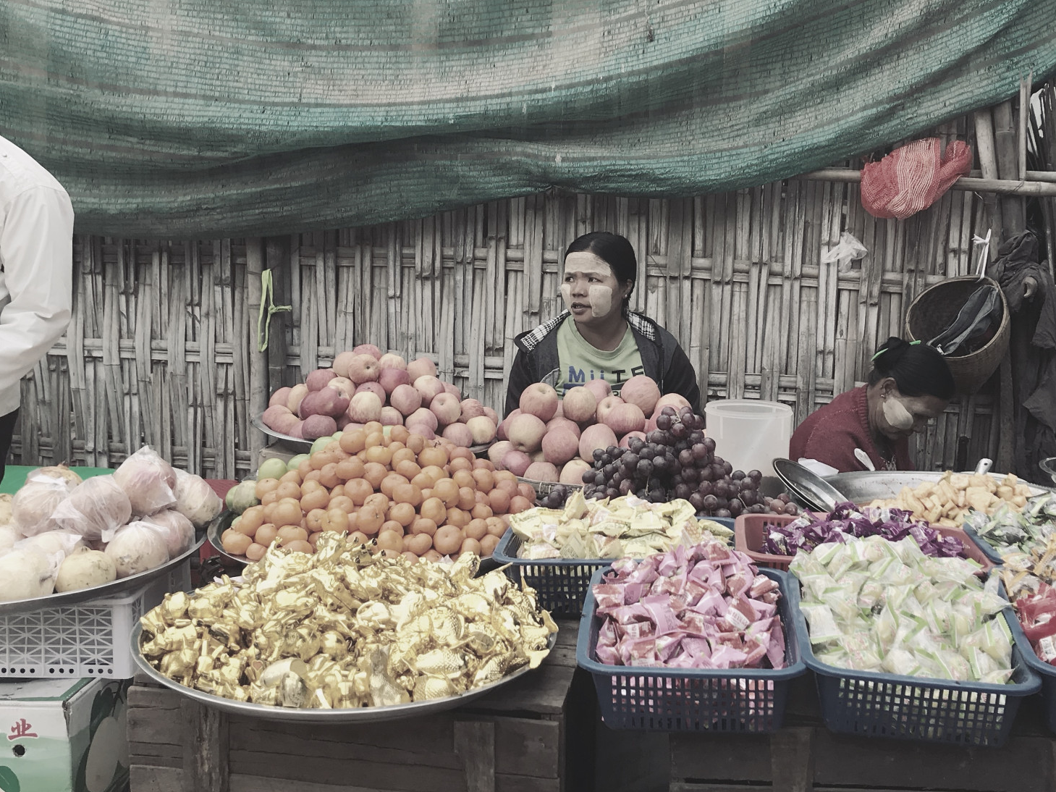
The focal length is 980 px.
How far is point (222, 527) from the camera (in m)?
2.592
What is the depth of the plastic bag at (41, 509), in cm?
232.6
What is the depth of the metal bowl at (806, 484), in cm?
274.2
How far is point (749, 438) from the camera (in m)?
3.090
